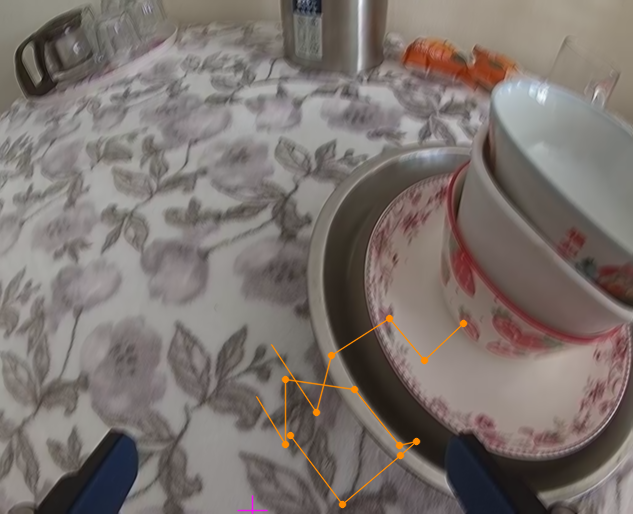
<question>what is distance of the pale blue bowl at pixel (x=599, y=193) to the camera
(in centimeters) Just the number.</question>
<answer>15.2</answer>
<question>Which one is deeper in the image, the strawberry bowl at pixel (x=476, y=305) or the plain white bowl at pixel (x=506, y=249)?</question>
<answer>strawberry bowl</answer>
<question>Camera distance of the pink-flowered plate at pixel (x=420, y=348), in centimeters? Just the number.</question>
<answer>19.0</answer>
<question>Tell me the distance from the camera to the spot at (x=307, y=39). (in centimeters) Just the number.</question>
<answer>39.7</answer>
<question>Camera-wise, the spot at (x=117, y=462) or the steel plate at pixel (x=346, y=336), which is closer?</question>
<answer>spot at (x=117, y=462)</answer>
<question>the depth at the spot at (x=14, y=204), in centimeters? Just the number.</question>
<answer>31.3</answer>
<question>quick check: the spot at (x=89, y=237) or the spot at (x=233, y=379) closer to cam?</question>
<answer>spot at (x=233, y=379)</answer>
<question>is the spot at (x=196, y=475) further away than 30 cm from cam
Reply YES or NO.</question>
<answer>NO.</answer>
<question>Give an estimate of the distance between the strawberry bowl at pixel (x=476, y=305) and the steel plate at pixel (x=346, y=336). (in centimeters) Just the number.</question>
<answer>6.2</answer>
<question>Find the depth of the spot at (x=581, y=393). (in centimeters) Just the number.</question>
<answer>17.3</answer>
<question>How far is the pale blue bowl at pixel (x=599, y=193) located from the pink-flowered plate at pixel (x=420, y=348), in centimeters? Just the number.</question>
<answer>12.9</answer>
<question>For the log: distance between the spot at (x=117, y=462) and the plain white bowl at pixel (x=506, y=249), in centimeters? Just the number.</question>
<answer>14.7</answer>
